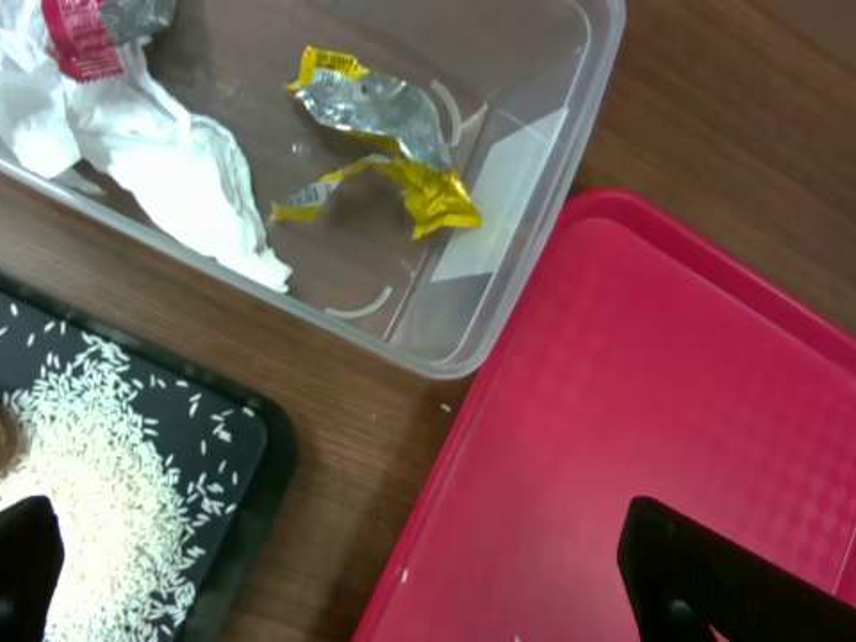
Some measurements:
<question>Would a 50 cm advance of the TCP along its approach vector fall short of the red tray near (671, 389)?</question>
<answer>No</answer>
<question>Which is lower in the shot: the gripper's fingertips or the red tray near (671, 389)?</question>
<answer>The gripper's fingertips</answer>
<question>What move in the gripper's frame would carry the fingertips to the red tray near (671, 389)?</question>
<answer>19.6 cm right, then 11.5 cm down, then 22.2 cm forward</answer>
